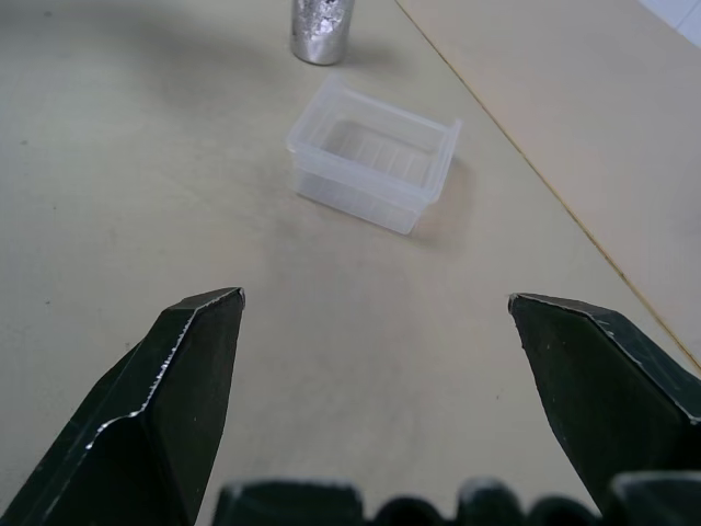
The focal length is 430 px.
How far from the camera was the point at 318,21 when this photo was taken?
34.3 cm

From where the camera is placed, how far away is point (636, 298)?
11.53 inches

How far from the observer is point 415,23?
1.484 feet

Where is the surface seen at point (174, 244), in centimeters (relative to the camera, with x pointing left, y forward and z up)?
(9.9, 25.1, 1.1)

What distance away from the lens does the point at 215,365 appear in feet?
0.27

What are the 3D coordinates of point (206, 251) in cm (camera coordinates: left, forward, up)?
(8.1, 25.3, 0.7)

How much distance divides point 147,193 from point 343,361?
6.26 inches

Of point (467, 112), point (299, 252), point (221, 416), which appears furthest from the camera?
point (467, 112)

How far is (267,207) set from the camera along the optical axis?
0.917 feet

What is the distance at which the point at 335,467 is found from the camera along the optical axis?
19.9 centimetres

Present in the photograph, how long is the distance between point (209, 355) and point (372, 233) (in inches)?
8.34

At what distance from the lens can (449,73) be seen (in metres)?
0.41

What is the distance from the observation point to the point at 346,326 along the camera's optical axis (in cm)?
24.2

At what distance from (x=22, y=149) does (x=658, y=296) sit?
42.8cm

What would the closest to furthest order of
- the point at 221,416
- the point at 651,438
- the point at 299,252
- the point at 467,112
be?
the point at 651,438, the point at 221,416, the point at 299,252, the point at 467,112

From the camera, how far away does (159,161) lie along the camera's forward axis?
28.3 cm

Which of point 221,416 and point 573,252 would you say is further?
point 573,252

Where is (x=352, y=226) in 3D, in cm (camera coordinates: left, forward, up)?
(-0.4, 28.4, 2.4)

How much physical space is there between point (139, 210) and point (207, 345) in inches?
8.32

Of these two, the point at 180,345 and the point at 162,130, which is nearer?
the point at 180,345

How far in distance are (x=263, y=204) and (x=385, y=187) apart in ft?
0.26

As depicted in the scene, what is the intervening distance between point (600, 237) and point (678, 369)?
0.29 metres

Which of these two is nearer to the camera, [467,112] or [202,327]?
[202,327]
